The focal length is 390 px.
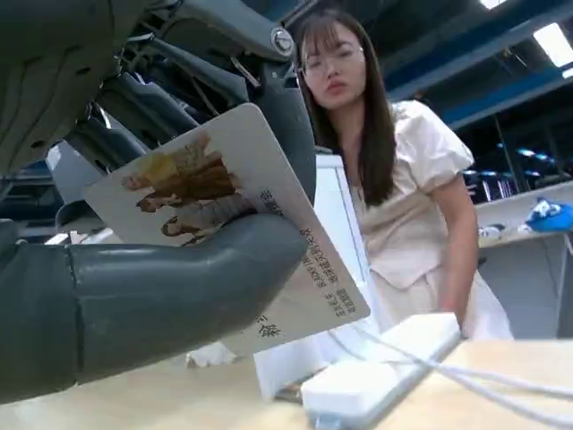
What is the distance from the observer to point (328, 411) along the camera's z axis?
0.26 metres

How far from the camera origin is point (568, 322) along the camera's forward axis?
1911 mm

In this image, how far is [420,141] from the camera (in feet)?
2.42

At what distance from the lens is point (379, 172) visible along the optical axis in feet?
2.44

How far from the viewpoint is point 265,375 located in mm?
346

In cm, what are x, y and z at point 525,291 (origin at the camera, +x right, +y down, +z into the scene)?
(121.7, 39.0, 199.0)

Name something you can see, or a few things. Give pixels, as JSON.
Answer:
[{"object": "white printed plastic card", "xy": [260, 161]}]

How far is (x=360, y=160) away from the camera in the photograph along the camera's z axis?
0.76 metres

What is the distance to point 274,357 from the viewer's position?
356 mm

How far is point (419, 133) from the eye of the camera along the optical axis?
0.74 meters

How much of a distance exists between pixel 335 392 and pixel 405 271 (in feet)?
1.69

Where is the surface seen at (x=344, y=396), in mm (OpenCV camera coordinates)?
(39, 123, 259)

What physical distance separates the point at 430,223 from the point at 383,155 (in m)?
0.16
